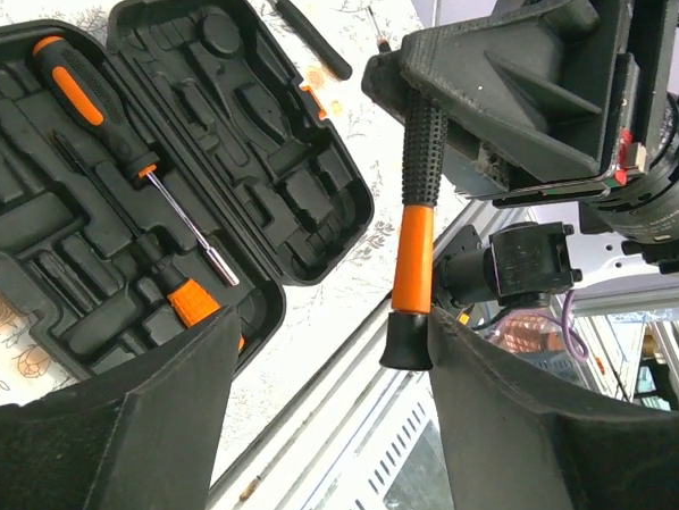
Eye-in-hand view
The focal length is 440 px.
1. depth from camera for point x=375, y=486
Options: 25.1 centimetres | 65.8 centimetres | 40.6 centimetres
40.6 centimetres
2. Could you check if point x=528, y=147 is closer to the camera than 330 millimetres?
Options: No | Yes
Yes
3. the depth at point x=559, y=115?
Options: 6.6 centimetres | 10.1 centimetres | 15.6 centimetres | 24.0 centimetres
15.6 centimetres
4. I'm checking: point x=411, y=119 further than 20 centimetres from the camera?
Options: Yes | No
No
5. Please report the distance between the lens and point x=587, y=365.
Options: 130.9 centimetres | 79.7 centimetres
79.7 centimetres
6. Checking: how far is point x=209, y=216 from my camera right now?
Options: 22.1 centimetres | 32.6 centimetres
32.6 centimetres
